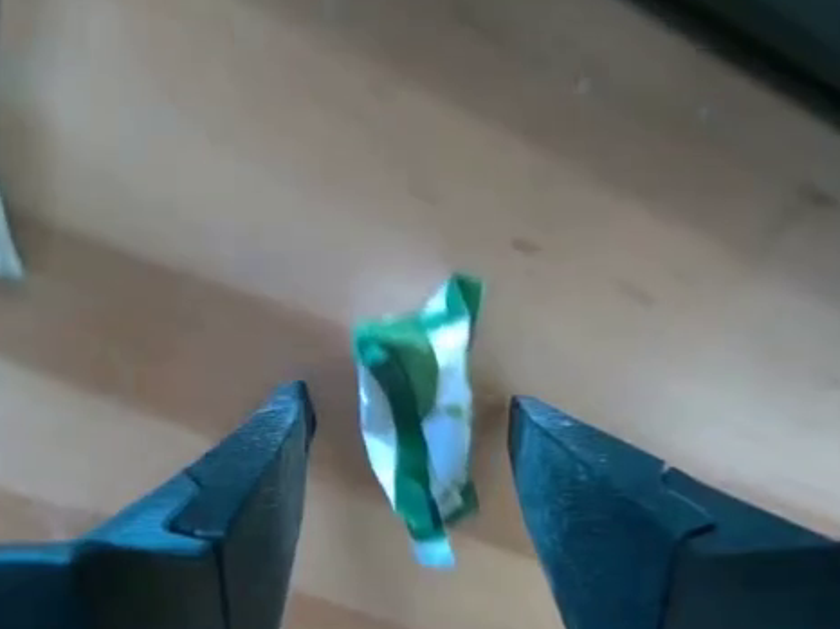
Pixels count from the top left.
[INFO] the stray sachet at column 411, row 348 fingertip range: 0.023 metres
